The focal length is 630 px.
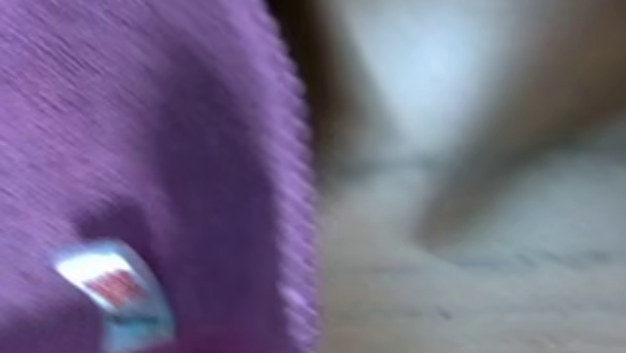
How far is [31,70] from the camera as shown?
0.10 m

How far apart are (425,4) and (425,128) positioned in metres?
0.02

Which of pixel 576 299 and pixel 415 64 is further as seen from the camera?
pixel 576 299

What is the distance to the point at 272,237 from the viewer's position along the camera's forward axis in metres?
0.09

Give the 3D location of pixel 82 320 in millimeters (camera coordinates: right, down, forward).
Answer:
(-51, 32, 132)

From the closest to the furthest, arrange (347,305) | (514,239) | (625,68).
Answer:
(625,68), (514,239), (347,305)

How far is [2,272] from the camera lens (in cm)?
13.6

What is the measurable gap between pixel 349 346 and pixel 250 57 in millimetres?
72

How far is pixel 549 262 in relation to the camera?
0.10 m

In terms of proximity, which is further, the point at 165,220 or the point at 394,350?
the point at 394,350

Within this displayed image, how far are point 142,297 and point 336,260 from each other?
0.121 ft

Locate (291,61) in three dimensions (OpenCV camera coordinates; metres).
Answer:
(-0.003, -0.016, 0.089)

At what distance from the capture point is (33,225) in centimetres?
12.3

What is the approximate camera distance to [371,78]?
88 millimetres

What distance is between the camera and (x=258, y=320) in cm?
9.8

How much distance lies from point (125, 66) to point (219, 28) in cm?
2.0

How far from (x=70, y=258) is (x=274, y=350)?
0.160 feet

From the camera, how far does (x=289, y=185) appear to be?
8.5 centimetres

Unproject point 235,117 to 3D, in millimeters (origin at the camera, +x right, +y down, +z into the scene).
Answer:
(-11, -8, 89)

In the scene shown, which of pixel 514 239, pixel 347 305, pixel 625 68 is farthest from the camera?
pixel 347 305

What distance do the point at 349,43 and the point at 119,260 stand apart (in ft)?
0.19

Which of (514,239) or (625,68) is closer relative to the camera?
(625,68)

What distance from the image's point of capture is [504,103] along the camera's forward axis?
8.6 cm
